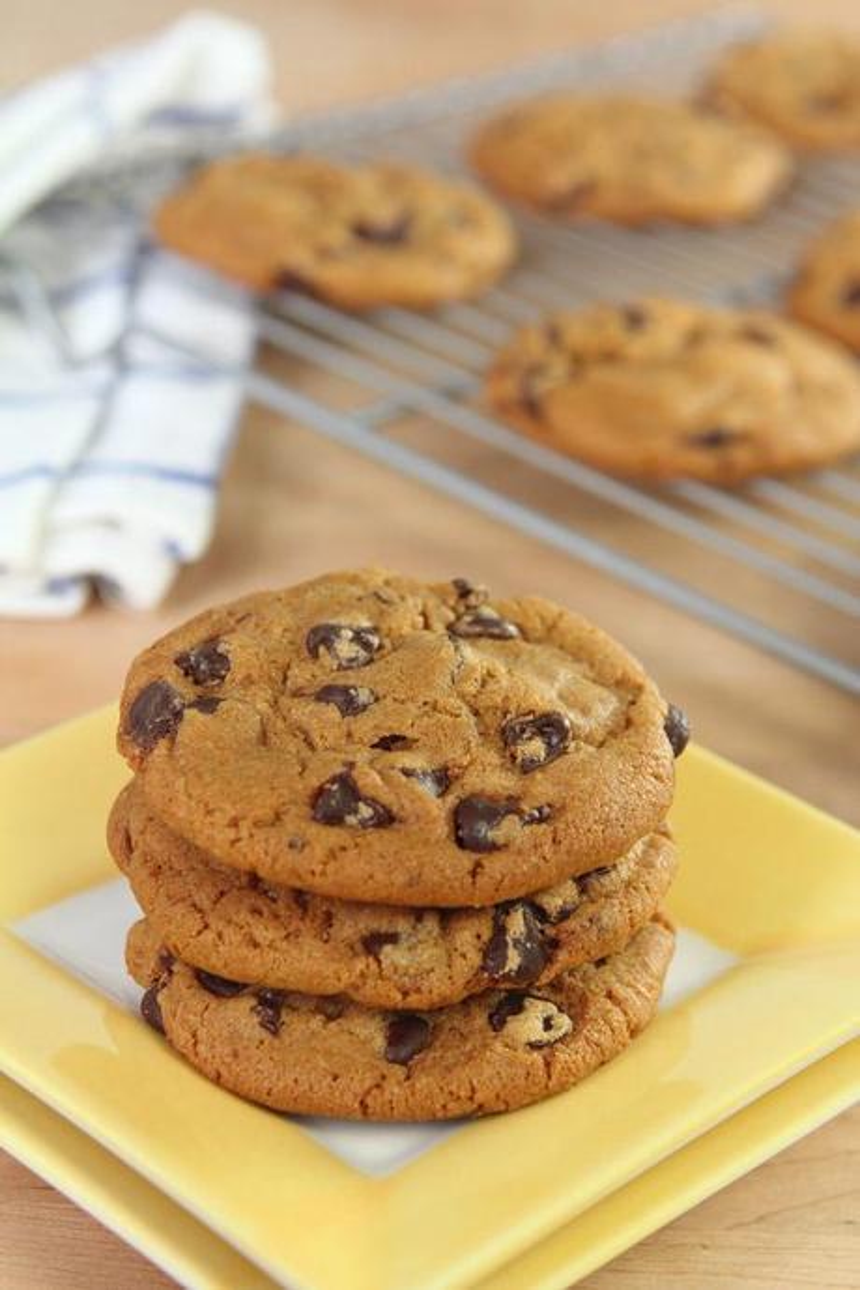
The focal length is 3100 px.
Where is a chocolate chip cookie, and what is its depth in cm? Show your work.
Pixel: (378, 931)
Edge pixels: (137, 898), (647, 920)
Span in pixels = sqrt((647 - 137)^2 + (920 - 898)^2) = 510 px
Actual span: about 7.9 cm
Depth = focal length * actual span / span in pixels = 3100 * 7.9 / 510 = 48.0 cm
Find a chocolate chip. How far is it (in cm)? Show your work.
Pixel: (516, 946)
Edge pixels: (515, 984), (516, 903)
Span in pixels = sqrt((516 - 515)^2 + (984 - 903)^2) = 81 px
Actual span: about 1.2 cm
Depth = focal length * actual span / span in pixels = 3100 * 1.2 / 81 = 45.9 cm
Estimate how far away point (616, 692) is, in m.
0.519
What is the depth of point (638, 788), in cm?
49.0
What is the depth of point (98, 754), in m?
0.563
